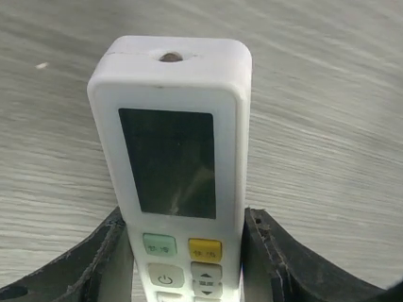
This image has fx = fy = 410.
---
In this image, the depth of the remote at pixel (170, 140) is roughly 0.10m.
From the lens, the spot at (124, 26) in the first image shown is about 0.17m away.
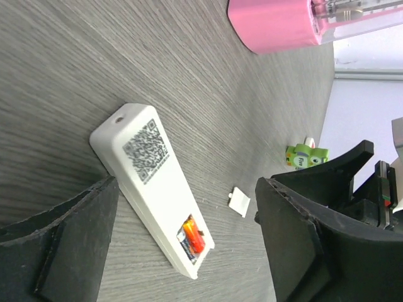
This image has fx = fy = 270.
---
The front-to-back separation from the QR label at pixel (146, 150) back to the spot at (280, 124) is 0.29m.
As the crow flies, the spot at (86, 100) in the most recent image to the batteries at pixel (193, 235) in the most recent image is 0.13m.
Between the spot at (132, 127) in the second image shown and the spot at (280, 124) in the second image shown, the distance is 0.34m.
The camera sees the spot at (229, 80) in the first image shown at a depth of 0.09m.
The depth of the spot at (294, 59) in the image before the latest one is 0.21m.
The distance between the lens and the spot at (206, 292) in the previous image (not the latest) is 0.14m.
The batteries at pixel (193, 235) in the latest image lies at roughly 0.21m from the camera.
